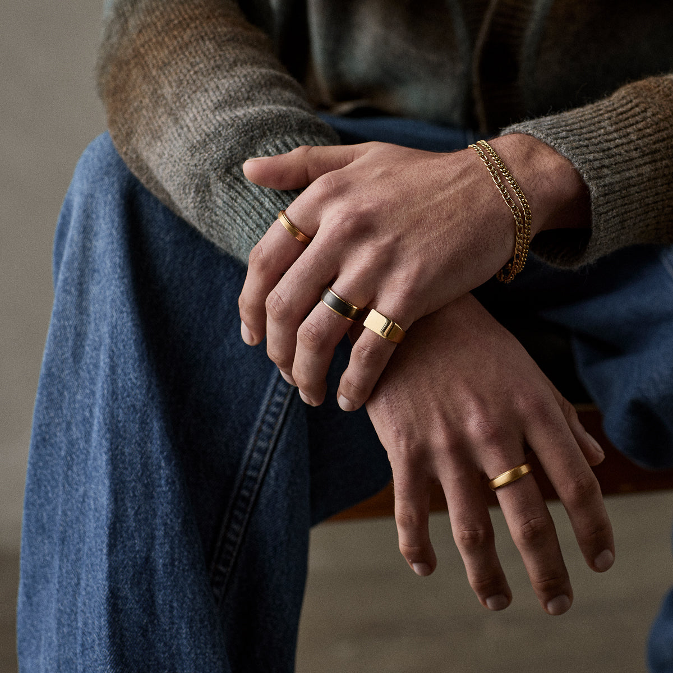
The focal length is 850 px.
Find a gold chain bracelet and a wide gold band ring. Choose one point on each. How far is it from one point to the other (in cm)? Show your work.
Gold chain bracelet: at (515, 210), depth ≈ 40.0 cm
Wide gold band ring: at (509, 475), depth ≈ 37.9 cm
Offset in the image plane ≈ 12.2 cm
Depth offset = 40.0 − 37.9 = 2.1 cm
Distance = √(offset in the image plane² + depth offset²) = √(12.2² + 2.1²) = 12.4 cm
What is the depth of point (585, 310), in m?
0.513
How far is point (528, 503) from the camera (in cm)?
38.1
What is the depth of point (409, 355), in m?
0.393
